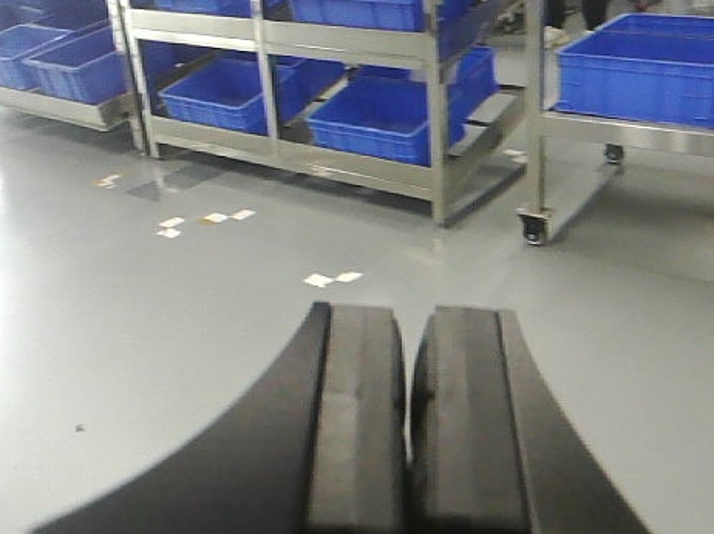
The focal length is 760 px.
- Who is nearer to the camera, the point at (152, 440) or the point at (81, 227)?
- The nearer one is the point at (152, 440).
- Who is nearer to the camera, the point at (710, 510) or the point at (74, 340)?
- The nearer one is the point at (710, 510).
- What's the distance between the point at (710, 510) and the point at (142, 309), in feet?
- It comes to 4.3 feet.
- quick q: the point at (387, 139) under 20 feet from the cam?
- Yep
- Any idea how far the point at (81, 227) is from the point at (513, 239), in feet?
- approx 4.3 feet
